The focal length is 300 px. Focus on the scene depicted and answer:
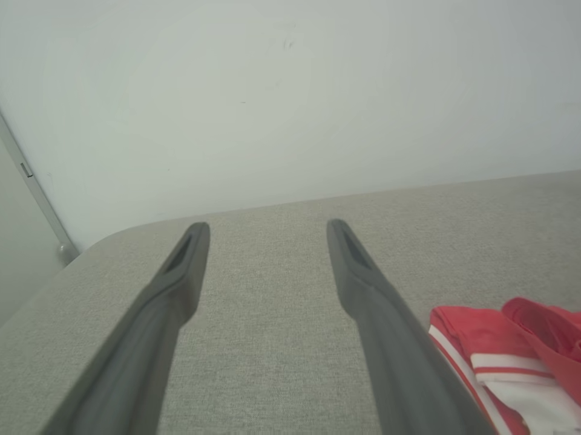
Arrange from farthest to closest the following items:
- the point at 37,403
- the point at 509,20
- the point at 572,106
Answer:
the point at 572,106 > the point at 509,20 > the point at 37,403

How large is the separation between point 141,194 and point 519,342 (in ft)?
2.526

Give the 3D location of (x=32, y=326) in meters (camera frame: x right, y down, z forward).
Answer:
(-0.303, 0.129, 0.332)

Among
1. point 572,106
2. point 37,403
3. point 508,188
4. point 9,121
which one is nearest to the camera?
point 37,403

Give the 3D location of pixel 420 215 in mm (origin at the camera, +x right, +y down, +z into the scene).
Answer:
(172, -2, 395)

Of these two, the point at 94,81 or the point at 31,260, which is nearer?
the point at 94,81

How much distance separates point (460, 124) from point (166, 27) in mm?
625

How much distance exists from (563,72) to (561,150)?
0.538ft

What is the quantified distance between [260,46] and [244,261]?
43.4cm

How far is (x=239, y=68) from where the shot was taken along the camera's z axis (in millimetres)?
581

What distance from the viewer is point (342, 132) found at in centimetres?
63.1

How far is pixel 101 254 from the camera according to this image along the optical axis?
46.7cm

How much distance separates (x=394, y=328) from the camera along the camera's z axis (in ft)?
0.213

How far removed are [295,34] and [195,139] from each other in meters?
0.302

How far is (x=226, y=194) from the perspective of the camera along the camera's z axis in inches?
28.30

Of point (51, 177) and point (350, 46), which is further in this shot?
point (51, 177)

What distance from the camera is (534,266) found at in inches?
10.99

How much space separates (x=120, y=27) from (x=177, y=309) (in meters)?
0.692

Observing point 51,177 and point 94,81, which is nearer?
point 94,81

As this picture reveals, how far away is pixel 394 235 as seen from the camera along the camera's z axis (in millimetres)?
361

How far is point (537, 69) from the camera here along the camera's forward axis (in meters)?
0.554

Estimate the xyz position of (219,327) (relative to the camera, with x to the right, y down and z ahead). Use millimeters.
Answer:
(-65, 103, 277)

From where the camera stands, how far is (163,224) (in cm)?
52.8
